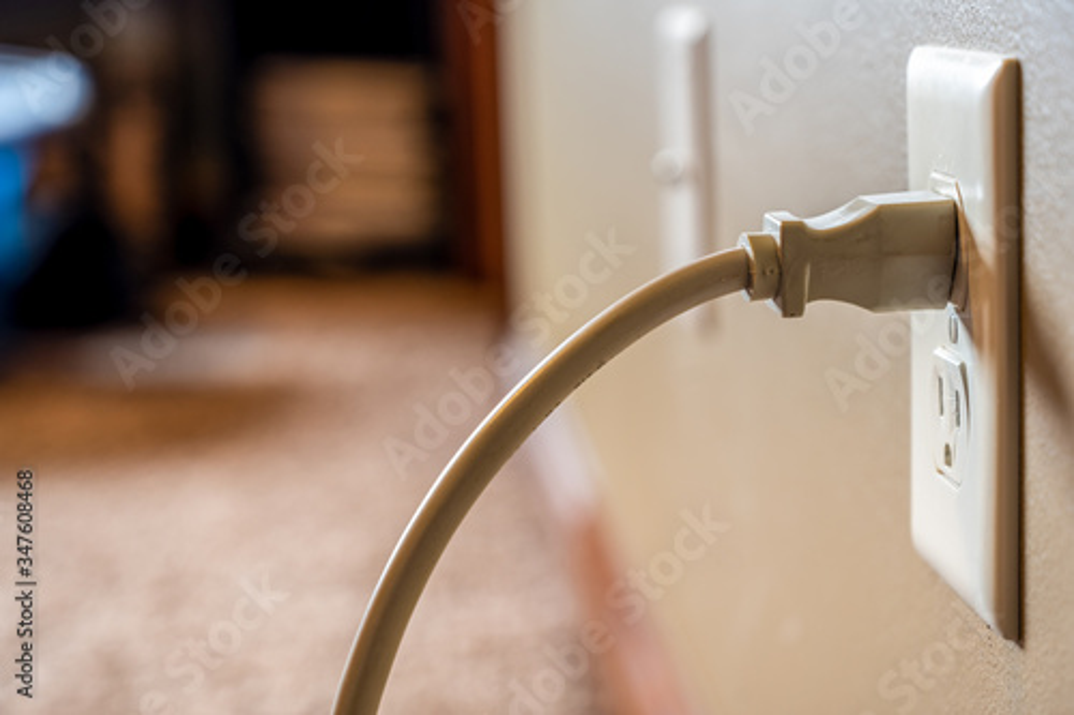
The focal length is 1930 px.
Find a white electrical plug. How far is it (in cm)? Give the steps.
Pixel: (858, 254)
Edge pixels: (752, 269), (956, 243)
Size in pixels = √((956 - 752)² + (269 - 243)²) = 206 px
True size ≈ 4.1 cm
Depth = focal length · true size / size in pixels = 1930 · 4.1 / 206 = 38.4 cm
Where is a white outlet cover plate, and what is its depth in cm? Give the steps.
Pixel: (971, 331)
Edge pixels: (967, 52), (989, 623)
Size in pixels = √((989 - 967)² + (623 - 52)²) = 571 px
True size ≈ 11.5 cm
Depth = focal length · true size / size in pixels = 1930 · 11.5 / 571 = 38.9 cm
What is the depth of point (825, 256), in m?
0.39
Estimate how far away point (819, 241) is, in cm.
38.5
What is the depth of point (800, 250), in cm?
38.3
